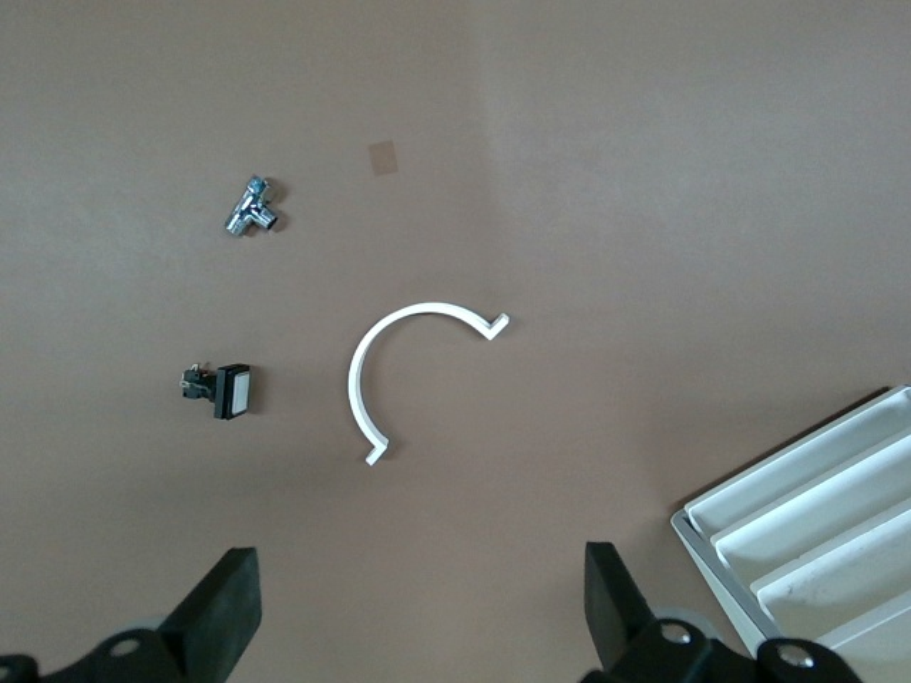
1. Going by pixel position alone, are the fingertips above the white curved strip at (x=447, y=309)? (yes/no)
No
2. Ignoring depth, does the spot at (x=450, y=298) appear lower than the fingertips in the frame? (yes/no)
No
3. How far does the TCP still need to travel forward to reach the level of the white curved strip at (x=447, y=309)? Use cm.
About 37.4 cm
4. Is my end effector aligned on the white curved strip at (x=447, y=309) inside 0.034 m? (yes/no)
No
